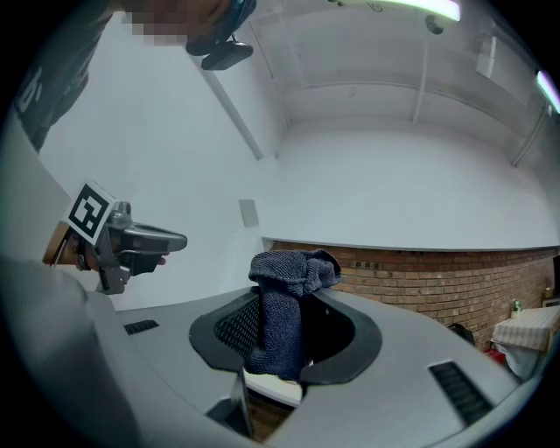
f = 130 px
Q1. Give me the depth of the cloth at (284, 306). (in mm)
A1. It's about 88 mm away.

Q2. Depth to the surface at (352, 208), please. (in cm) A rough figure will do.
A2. Around 92 cm.

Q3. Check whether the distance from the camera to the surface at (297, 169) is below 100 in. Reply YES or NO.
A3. YES

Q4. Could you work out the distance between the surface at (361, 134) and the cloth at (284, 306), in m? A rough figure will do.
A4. Around 1.77 m, point to point.

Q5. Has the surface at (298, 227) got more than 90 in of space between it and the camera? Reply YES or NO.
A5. NO

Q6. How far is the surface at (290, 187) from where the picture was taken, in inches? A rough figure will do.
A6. Its depth is about 47 in.

